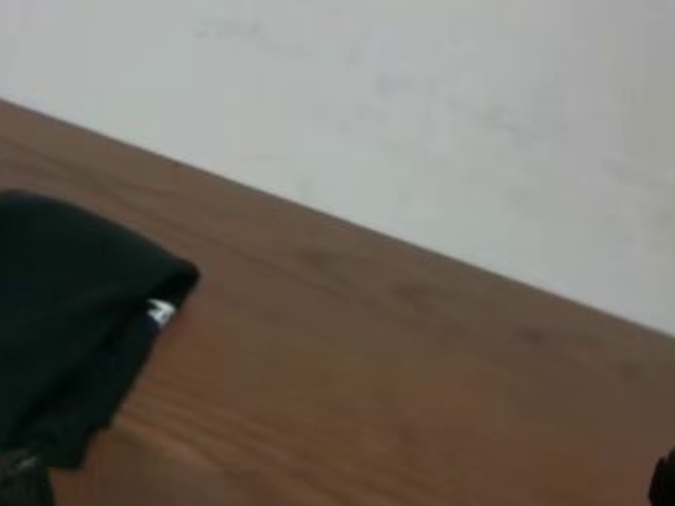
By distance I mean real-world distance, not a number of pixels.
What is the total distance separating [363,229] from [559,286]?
0.675 ft

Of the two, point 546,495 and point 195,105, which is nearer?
point 546,495

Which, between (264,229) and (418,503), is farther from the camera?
(264,229)

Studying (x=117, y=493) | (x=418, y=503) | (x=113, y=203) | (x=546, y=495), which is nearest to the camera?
(x=117, y=493)

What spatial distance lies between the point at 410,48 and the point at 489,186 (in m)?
0.147

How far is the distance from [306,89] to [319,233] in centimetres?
13.1

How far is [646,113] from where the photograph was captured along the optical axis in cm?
55.5

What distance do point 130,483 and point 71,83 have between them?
439 mm

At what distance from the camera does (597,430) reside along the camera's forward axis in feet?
1.502

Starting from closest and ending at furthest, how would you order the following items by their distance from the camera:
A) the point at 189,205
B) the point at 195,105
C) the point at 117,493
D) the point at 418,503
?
the point at 117,493 → the point at 418,503 → the point at 189,205 → the point at 195,105

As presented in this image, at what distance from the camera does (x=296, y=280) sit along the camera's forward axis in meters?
0.507

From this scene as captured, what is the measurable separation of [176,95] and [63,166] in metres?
0.122

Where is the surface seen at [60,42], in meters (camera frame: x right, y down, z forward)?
(-0.256, -0.194, 0.594)

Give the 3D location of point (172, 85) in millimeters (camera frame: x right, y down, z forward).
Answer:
(-153, -156, 598)

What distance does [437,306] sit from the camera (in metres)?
0.540

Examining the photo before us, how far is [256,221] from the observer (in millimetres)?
571

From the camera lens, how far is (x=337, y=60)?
0.569 metres

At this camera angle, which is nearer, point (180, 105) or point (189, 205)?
point (189, 205)

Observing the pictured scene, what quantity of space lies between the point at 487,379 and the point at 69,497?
29.7 centimetres

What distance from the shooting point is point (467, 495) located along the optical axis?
35.9 centimetres

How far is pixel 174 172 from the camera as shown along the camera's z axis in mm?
606

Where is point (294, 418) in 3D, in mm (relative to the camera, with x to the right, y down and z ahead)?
(-25, 95, 370)

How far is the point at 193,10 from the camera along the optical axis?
0.567 m
